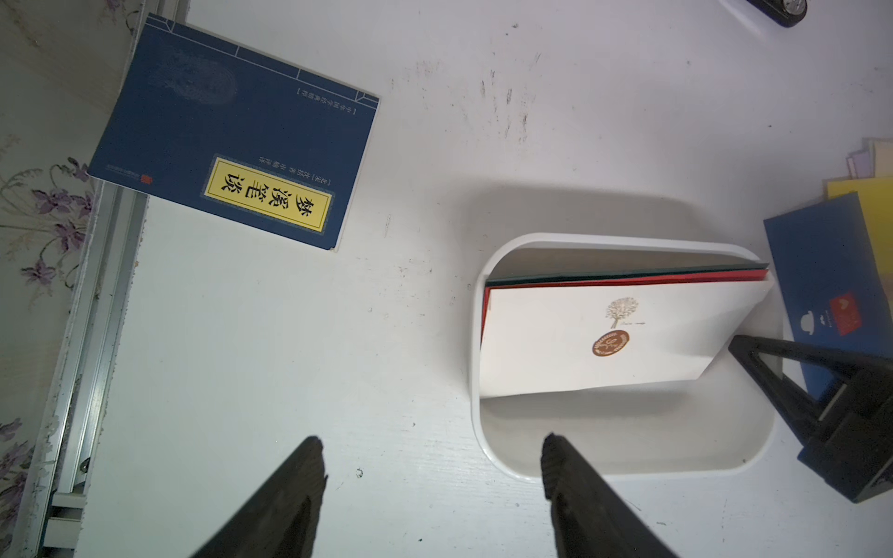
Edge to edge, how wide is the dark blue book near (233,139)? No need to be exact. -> Something like 0.13 metres.
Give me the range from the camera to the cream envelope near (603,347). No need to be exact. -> Approximately 0.24 metres.
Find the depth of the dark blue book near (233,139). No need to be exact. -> About 0.25 metres from the camera.
